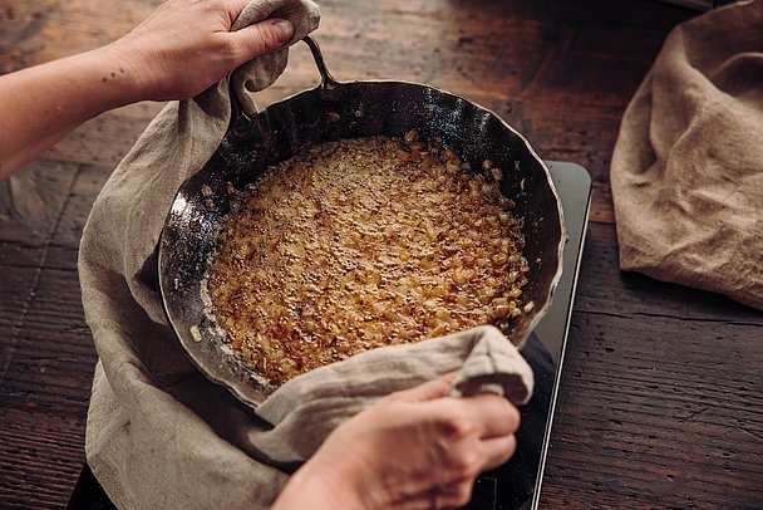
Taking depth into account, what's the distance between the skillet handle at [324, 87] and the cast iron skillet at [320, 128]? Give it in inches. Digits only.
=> 1.5
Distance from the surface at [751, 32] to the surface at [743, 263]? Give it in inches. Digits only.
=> 8.6
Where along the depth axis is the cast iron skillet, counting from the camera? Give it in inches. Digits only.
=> 39.0
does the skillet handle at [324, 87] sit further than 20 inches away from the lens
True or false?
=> true
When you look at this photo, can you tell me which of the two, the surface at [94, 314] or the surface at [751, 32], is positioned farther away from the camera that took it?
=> surface at [751, 32]
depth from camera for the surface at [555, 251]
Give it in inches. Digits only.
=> 34.6
